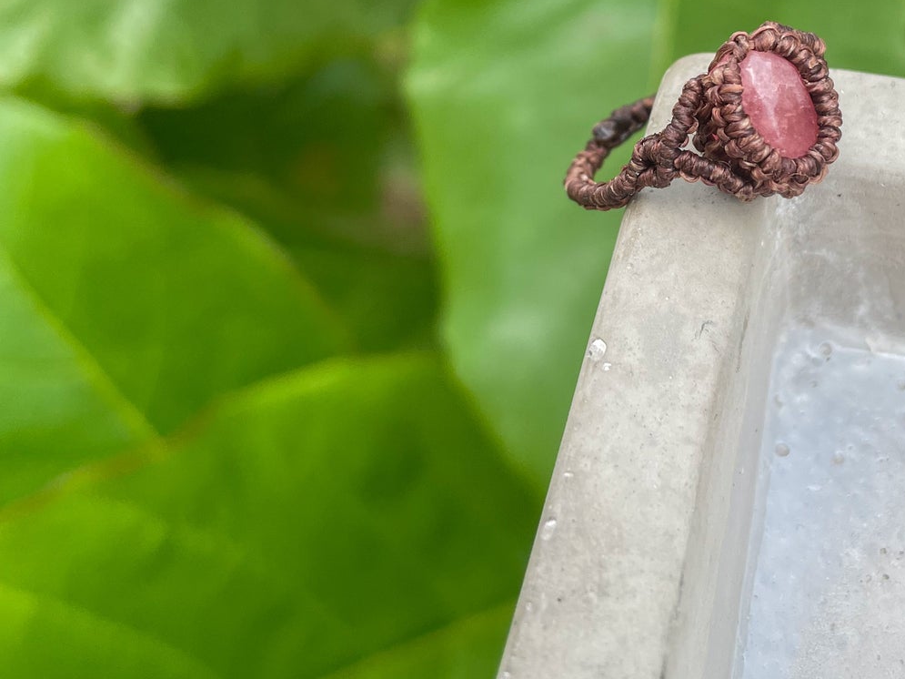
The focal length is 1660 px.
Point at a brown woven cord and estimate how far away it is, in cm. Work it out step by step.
Position in the image: (714, 132)
Opposite edges: (567, 188), (833, 86)
Apparent size = sqrt((833 - 567)**2 + (188 - 86)**2) = 285 px
Actual size ~ 2.7 cm
Distance = focal length * actual size / apparent size = 1660 * 2.7 / 285 = 15.7 cm
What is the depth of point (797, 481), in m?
0.159
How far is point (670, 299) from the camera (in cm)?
14.8
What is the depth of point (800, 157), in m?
0.155
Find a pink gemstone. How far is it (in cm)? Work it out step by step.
Position in the image: (779, 102)
Opposite edges: (752, 54), (803, 153)
Apparent size = sqrt((803 - 752)**2 + (153 - 54)**2) = 111 px
Actual size ~ 1.1 cm
Distance = focal length * actual size / apparent size = 1660 * 1.1 / 111 = 16.5 cm
